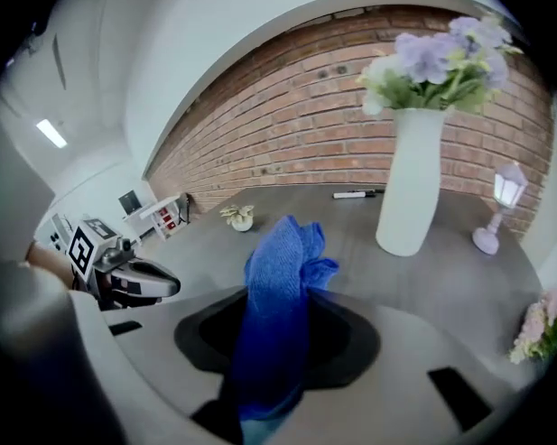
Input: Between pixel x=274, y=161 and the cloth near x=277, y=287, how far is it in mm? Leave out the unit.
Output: 674
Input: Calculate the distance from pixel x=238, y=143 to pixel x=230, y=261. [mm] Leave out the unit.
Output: 692
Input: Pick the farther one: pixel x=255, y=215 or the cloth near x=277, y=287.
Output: pixel x=255, y=215
